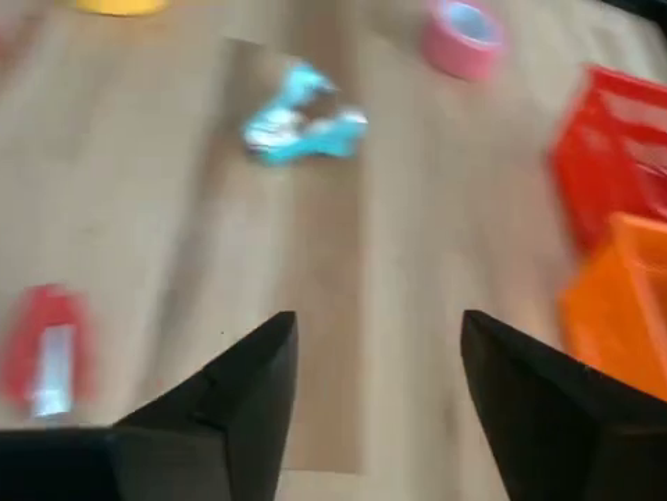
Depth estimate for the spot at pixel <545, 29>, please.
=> 0.394 meters
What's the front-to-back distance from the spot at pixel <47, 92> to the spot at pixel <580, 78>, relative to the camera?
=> 0.154 meters
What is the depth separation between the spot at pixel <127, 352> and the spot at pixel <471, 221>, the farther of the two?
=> 0.084 meters
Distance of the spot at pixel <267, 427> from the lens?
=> 0.080 meters
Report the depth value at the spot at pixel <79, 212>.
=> 0.191 meters
